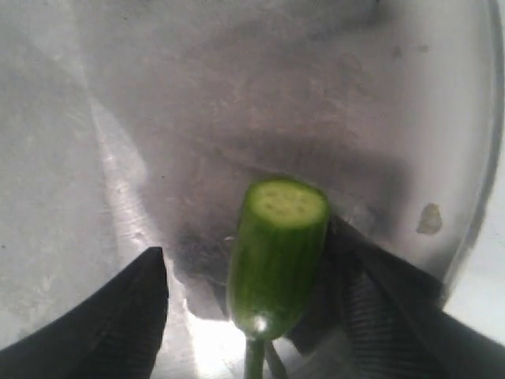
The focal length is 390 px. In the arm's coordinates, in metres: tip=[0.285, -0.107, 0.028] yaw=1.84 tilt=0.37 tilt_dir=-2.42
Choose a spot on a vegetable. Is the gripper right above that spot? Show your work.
Vegetable: pixel (278, 252)
Where the gripper would land: (256, 275)
Gap right in the picture ≈ 0.008 m
Gap up in the picture ≈ 0.012 m
Picture right, in the arm's axes = (cos(yaw), sin(yaw)) = (cos(1.84), sin(1.84)) = (-0.266, 0.964)
Picture up, in the arm's axes = (-sin(yaw), cos(yaw)) = (-0.964, -0.266)
Move = gap right × picture right + gap up × picture up = 0.008 × (-0.266, 0.964) + 0.012 × (-0.964, -0.266) = (-0.014, 0.005) m
Goal = tip + move = (0.285, -0.107) + (-0.014, 0.005) = (0.271, -0.102) m
Distance to move = √((-0.014)² + 0.005²) = 0.015 m
Lined up (within 0.02 m)? 0.015 < 0.02, so yes
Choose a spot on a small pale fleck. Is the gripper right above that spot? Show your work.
Small pale fleck: pixel (430, 219)
Where the gripper would land: (256, 275)
Gap right in the picture ≈ 0.050 m
Gap up in the picture ≈ 0.018 m
Picture right, in the arm's axes = (cos(yaw), sin(yaw)) = (cos(1.84), sin(1.84)) = (-0.266, 0.964)
Picture up, in the arm's axes = (-sin(yaw), cos(yaw)) = (-0.964, -0.266)
Move = gap right × picture right + gap up × picture up = 0.050 × (-0.266, 0.964) + 0.018 × (-0.964, -0.266) = (-0.031, 0.043) m
Goal = tip + move = (0.285, -0.107) + (-0.031, 0.043) = (0.254, -0.064) m
Distance to move = √((-0.031)² + 0.043²) = 0.053 m
Lined up (within 0.02 m)? 0.053 ≥ 0.02, so no
